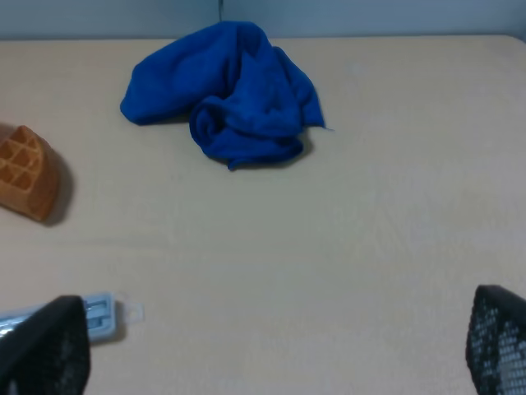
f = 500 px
Input: Is the waffle located at the right of the gripper, in this picture?
Output: No
Input: Quick check: fingertips to the waffle, along the approach axis, how far?
Output: The fingertips would come level with the waffle after a forward move of 338 mm.
